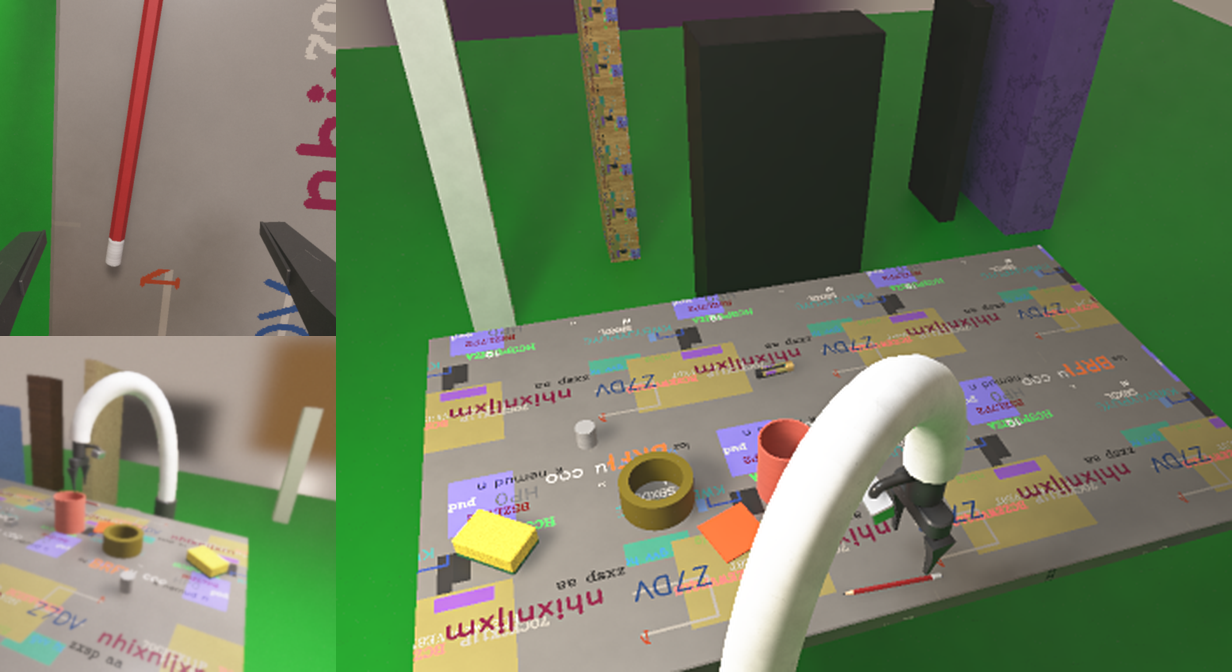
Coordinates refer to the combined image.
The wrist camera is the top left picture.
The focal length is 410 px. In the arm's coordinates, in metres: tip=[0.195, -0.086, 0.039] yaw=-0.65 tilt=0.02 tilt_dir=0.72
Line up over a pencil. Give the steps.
Pencil: pixel (135, 113)
Going straight down, the gripper lands at: (150, 169)
Offset right in the image ~ -0.006 m
Offset up in the image ~ 0.027 m
Image right, in the arm's axes = (cos(yaw), sin(yaw)) = (cos(-0.65), sin(-0.65)) = (0.796, -0.605)
Image up, in the arm's axes = (-sin(yaw), cos(yaw)) = (0.605, 0.796)
Move = offset right * image right + offset up * image up = -0.006 * (0.796, -0.605) + 0.027 * (0.605, 0.796) = (0.012, 0.025) m
New position = tip + move = (0.195, -0.086) + (0.012, 0.025) = (0.207, -0.061) m
Distance to move = sqrt(0.012**2 + 0.025**2) = 0.028 m
Lined up to begin with (within 0.02 m)? 0.028 >= 0.02, so no
